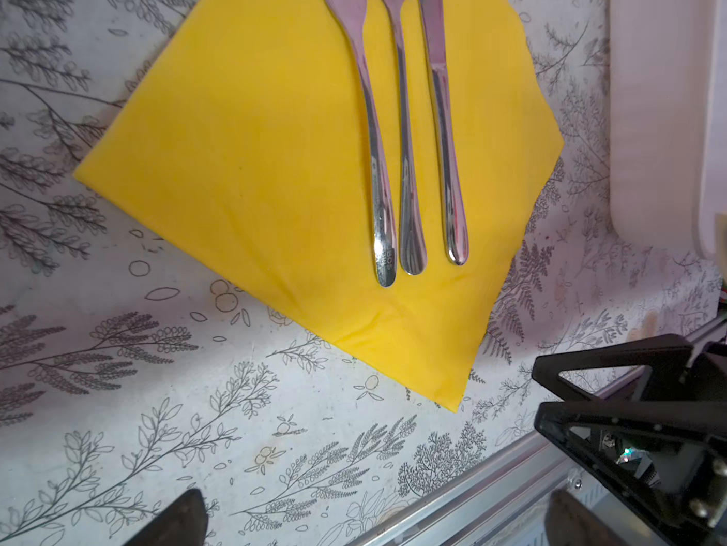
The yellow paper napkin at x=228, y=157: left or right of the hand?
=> left
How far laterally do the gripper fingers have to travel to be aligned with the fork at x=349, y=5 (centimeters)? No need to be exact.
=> 1 cm to the left
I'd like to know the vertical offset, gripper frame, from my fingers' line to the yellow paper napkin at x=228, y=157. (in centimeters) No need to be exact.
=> 8 cm up
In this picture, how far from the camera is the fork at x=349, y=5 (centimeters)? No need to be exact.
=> 15 cm
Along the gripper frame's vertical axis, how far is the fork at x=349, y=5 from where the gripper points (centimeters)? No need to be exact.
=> 13 cm up
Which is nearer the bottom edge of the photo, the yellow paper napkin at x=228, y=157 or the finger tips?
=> the finger tips
